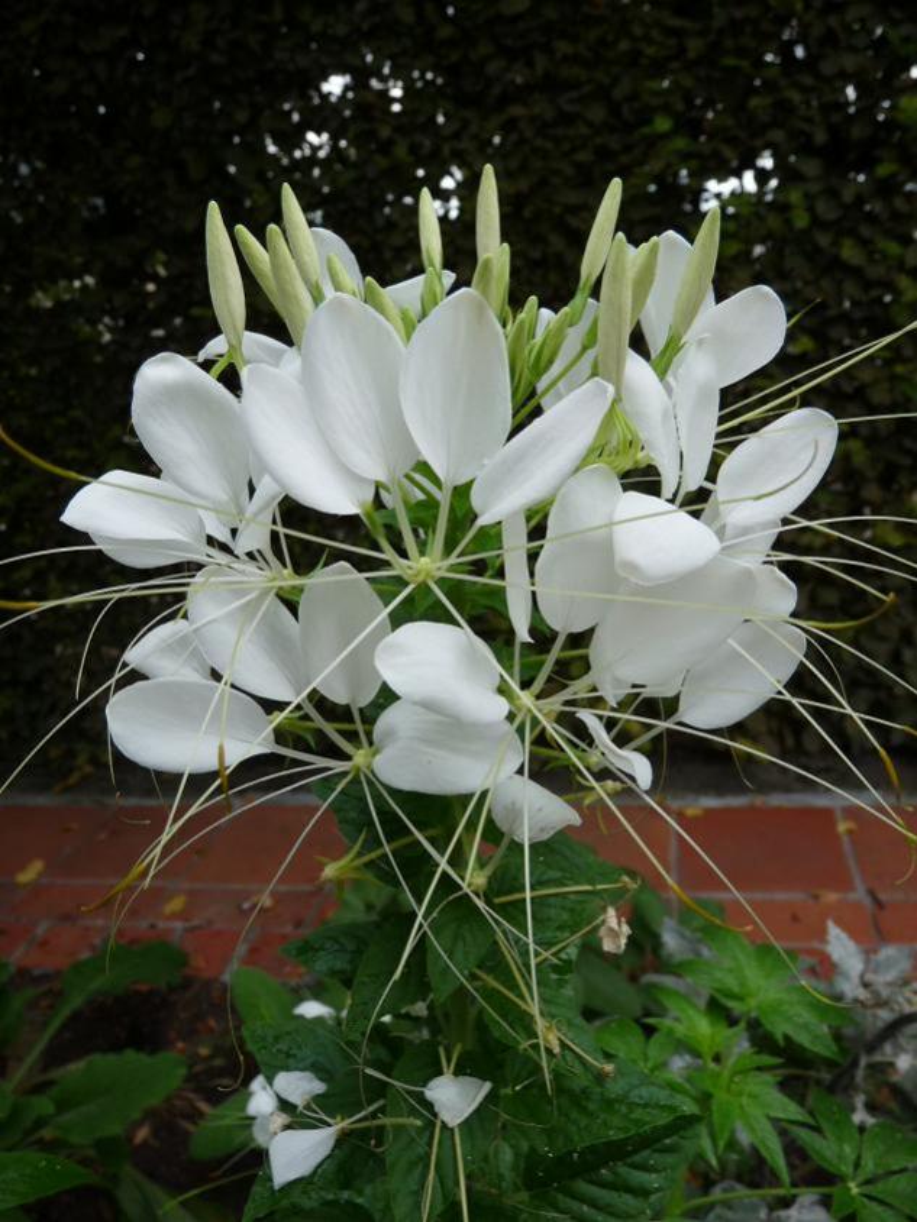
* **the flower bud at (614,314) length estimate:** 0.028 m
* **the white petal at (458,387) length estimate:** 0.031 m
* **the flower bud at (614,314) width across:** 0.005 m
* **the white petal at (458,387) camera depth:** 0.245 m
